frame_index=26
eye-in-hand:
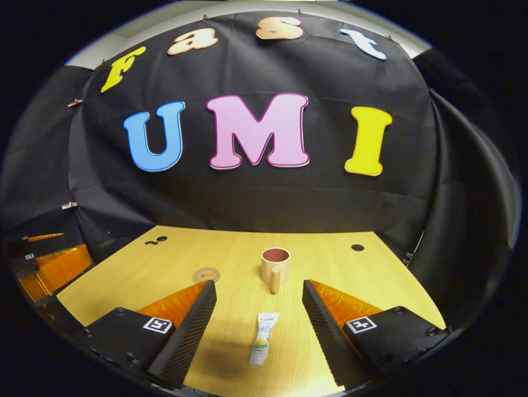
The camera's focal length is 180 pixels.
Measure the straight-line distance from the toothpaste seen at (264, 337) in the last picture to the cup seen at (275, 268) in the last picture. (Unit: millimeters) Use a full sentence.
The vector from the toothpaste seen at (264, 337) in the last picture to the cup seen at (275, 268) in the last picture has a length of 193 mm.
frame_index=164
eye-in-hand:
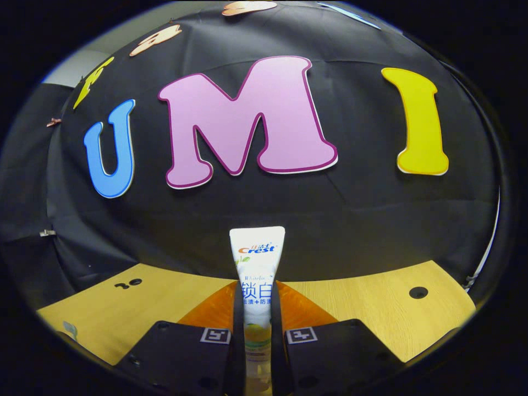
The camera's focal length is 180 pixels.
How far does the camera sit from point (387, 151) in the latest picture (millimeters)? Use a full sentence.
Point (387, 151) in the latest picture lies at roughly 288 mm from the camera.
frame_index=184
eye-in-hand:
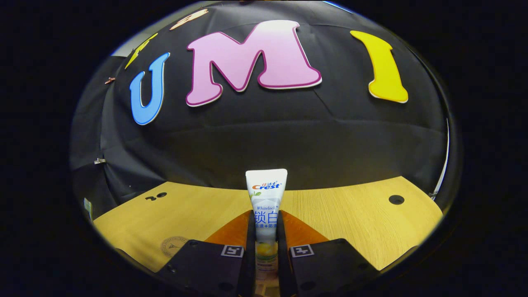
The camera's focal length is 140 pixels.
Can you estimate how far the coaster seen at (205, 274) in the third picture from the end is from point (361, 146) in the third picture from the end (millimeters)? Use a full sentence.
The direct distance between point (361, 146) in the third picture from the end and the coaster seen at (205, 274) in the third picture from the end works out to 743 mm.
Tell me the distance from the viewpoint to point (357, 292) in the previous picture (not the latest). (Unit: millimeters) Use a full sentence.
In camera coordinates, point (357, 292) in the previous picture (not the latest) has a depth of 317 mm.
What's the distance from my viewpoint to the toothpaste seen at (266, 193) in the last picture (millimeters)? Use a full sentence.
Relative to the camera, the toothpaste seen at (266, 193) in the last picture sits at a depth of 132 mm.
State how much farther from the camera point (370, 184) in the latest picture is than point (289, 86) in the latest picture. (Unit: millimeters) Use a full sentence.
Behind point (289, 86) in the latest picture, at a greater camera distance, sits point (370, 184) in the latest picture, by 42 mm.
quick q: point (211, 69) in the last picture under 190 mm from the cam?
no
